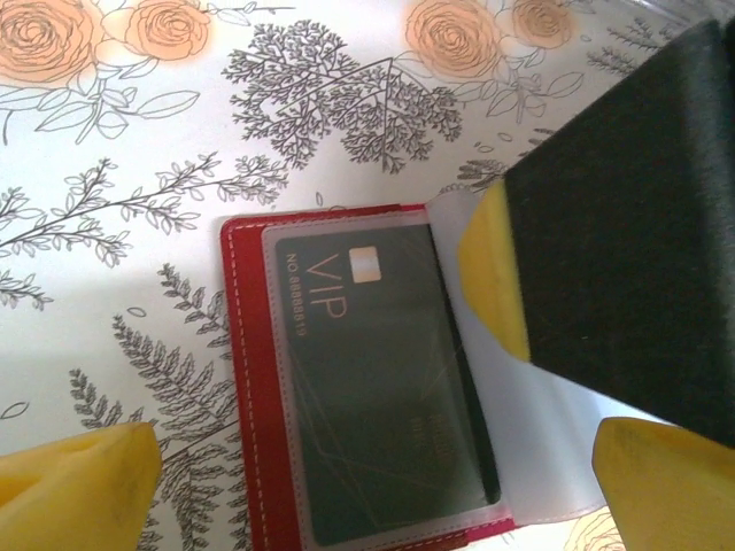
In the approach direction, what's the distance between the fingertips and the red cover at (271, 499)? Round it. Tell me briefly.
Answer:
I'd say 1 centimeter.
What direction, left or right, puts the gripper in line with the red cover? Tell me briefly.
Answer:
It's left for the red cover.
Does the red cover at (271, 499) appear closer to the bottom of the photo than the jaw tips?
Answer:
Yes.
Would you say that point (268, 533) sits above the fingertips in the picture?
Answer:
No.
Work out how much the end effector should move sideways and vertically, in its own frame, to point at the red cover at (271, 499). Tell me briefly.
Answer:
Move 2.9 cm left and 3.4 cm down.
